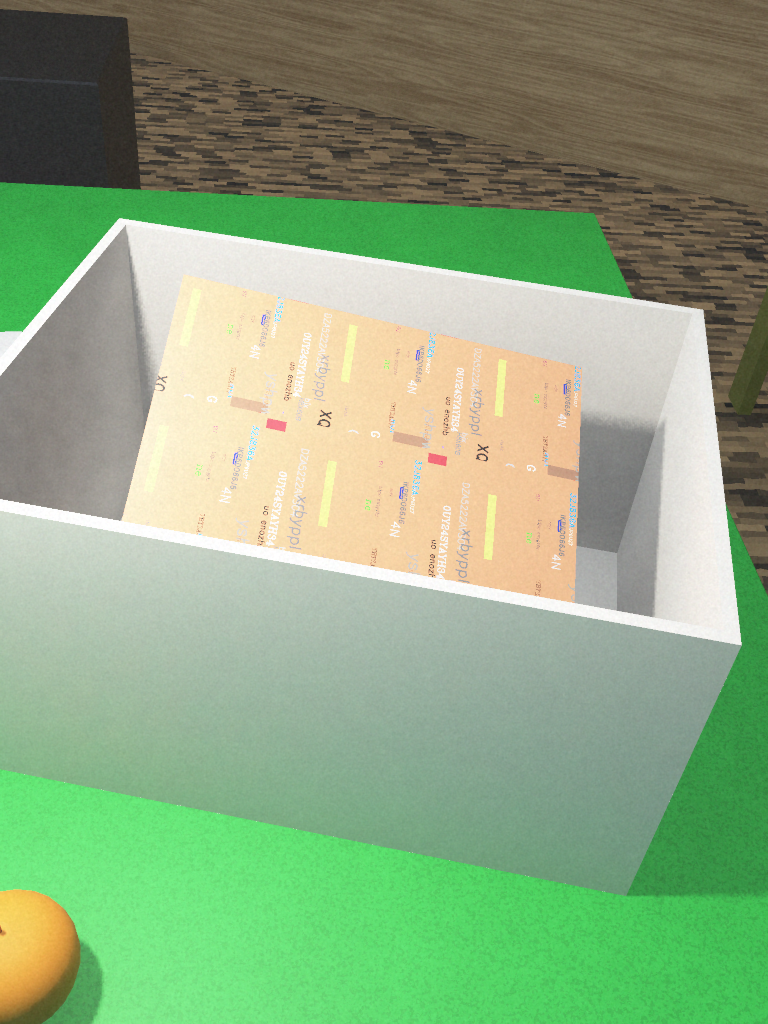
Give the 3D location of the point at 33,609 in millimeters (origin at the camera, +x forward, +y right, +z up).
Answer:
(529, -179, -50)

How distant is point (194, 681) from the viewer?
54.4 centimetres

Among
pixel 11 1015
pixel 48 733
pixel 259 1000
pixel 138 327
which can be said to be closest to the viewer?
pixel 11 1015

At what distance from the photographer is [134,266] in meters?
0.73

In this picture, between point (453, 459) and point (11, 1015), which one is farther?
point (453, 459)

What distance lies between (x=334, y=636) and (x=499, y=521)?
0.399 feet

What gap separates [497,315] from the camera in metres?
0.70

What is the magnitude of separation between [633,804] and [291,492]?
0.800ft

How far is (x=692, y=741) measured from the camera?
0.51 m

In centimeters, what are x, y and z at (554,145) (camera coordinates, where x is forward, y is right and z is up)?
(329.7, 54.2, 116.6)

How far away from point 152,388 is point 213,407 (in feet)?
0.84

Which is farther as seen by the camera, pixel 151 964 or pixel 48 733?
pixel 48 733

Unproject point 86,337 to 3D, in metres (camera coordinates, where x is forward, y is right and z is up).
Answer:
(0.675, -0.194, 0.114)

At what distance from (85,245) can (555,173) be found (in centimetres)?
238.4

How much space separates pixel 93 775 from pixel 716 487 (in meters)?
0.40

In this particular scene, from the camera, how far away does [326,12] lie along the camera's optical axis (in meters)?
3.35

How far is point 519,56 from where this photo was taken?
3.18 meters

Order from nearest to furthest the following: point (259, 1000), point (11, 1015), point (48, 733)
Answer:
point (11, 1015)
point (259, 1000)
point (48, 733)

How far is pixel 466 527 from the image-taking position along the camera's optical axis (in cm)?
56.0

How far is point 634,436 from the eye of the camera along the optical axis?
74.7cm

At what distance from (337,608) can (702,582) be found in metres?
0.18

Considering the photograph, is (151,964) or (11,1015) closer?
(11,1015)

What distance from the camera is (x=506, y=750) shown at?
535 millimetres
